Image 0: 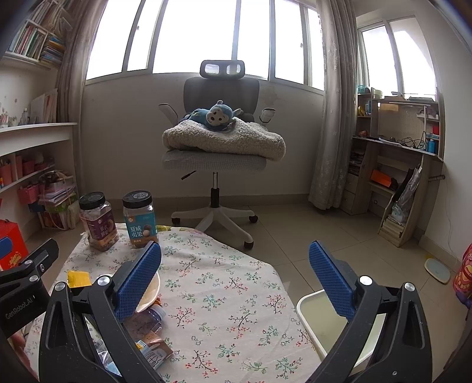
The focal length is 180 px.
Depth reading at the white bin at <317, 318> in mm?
Around 331 mm.
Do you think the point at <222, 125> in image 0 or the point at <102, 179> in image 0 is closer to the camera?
The point at <222, 125> in image 0.
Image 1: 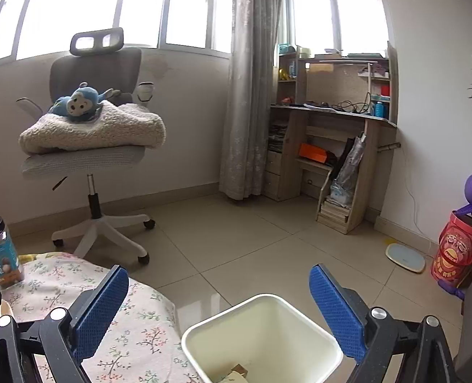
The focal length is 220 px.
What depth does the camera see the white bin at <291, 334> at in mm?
Around 380 mm.
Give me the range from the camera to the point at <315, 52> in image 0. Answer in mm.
Around 1282 mm.
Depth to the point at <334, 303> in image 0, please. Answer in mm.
Around 70 mm.
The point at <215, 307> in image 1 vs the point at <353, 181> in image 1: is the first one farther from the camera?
No.
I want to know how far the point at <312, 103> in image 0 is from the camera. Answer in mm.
Around 1418 mm.
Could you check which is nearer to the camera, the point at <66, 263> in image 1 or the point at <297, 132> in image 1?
The point at <66, 263> in image 1.
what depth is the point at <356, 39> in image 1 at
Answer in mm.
Around 1279 mm.
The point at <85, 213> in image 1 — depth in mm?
Around 1159 mm.
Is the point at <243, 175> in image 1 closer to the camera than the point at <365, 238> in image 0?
No.
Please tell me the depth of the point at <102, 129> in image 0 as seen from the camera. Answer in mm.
Around 1061 mm.
